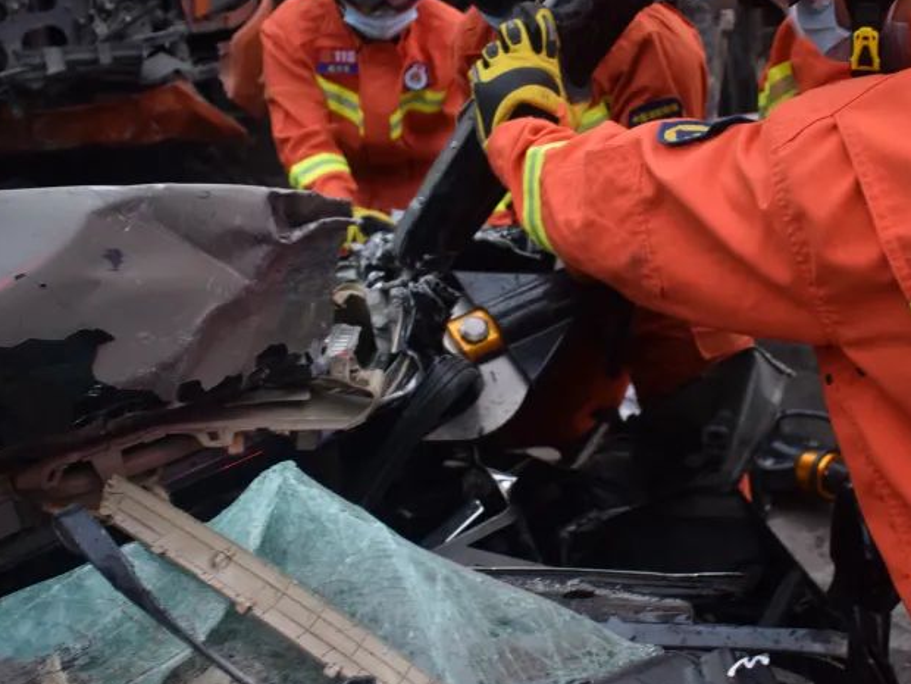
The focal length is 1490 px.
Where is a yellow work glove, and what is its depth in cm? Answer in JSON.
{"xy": [517, 74], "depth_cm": 160.0}
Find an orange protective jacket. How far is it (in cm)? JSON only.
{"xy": [629, 97], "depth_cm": 232.7}
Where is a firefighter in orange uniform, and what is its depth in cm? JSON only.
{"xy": [617, 80], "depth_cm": 233.3}
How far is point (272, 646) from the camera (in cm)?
135.6
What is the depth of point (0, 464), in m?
1.30
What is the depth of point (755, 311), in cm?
132.4
